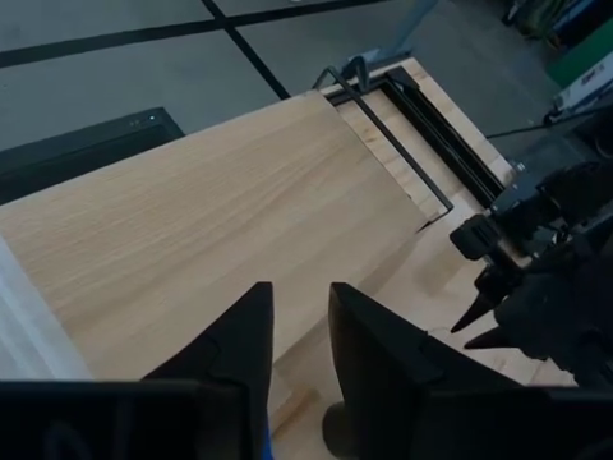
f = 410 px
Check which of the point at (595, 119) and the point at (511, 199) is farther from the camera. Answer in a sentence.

The point at (595, 119) is farther.

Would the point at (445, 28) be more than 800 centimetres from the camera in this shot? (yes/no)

no

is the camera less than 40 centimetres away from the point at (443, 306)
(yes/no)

no

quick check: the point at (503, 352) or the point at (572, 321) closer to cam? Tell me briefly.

Going with the point at (572, 321).

